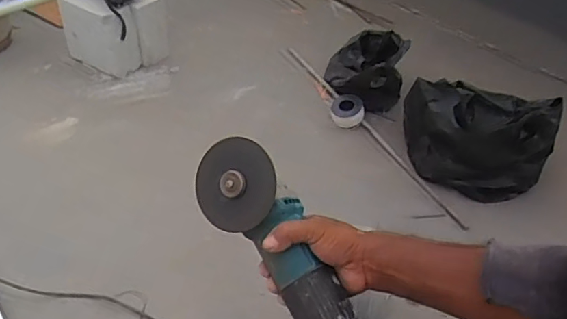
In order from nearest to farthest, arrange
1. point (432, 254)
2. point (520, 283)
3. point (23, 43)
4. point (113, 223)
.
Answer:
point (520, 283), point (432, 254), point (113, 223), point (23, 43)

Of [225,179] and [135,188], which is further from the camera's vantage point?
[135,188]

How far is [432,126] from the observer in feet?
3.756

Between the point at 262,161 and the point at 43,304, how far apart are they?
644 millimetres

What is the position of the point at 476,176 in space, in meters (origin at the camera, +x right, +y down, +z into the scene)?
(0.438, 0.038, 1.160)

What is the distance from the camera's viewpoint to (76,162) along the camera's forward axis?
130.1 cm

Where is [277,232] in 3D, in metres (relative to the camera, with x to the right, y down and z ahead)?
(-0.006, 0.077, 0.541)

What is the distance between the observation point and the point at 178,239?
114.0 cm

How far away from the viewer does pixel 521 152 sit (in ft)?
3.517

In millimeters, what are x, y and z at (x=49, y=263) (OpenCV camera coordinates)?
(-479, 212, 1065)

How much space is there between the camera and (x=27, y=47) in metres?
1.619

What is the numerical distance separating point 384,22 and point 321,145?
2.109ft

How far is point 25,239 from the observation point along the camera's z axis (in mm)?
1082

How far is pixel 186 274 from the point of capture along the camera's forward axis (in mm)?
1081

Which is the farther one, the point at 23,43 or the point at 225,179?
the point at 23,43

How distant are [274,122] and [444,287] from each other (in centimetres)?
90.1

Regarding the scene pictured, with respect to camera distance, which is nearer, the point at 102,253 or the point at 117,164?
the point at 102,253

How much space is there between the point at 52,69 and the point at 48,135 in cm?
31.1

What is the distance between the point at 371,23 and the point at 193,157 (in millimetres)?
840

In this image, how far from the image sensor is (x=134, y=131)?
4.382 ft

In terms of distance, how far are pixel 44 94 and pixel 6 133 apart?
0.143 metres

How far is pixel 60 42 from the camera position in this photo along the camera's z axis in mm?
1642

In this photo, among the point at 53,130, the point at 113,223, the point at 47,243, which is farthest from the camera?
the point at 53,130
